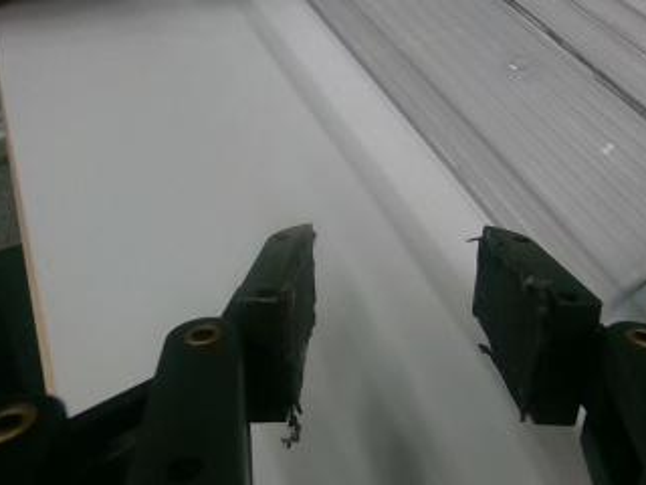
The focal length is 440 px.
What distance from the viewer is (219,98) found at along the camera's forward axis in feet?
0.722

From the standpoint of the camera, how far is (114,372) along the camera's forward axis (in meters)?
0.149

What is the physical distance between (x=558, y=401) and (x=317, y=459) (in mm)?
82

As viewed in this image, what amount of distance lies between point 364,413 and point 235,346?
85 millimetres

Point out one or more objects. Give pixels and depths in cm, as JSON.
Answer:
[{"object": "bin", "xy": [580, 130], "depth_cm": 20.5}]

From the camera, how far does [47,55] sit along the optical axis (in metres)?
0.240

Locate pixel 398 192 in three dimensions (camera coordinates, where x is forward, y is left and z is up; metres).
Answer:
(0.186, -0.033, 0.021)

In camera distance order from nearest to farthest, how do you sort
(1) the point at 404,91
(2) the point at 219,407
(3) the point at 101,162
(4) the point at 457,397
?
(2) the point at 219,407 → (4) the point at 457,397 → (3) the point at 101,162 → (1) the point at 404,91

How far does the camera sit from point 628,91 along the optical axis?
0.219 metres

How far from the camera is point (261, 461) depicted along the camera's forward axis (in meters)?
0.133

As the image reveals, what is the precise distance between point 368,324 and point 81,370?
96 millimetres

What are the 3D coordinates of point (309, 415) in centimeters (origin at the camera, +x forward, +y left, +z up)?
(13.9, 0.4, -5.5)

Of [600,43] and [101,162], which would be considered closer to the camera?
[101,162]

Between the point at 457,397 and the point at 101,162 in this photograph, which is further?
the point at 101,162

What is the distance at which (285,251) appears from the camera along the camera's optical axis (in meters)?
0.091

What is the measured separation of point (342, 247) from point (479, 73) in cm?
13.1

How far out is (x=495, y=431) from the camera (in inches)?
5.31

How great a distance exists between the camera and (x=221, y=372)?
0.063 meters
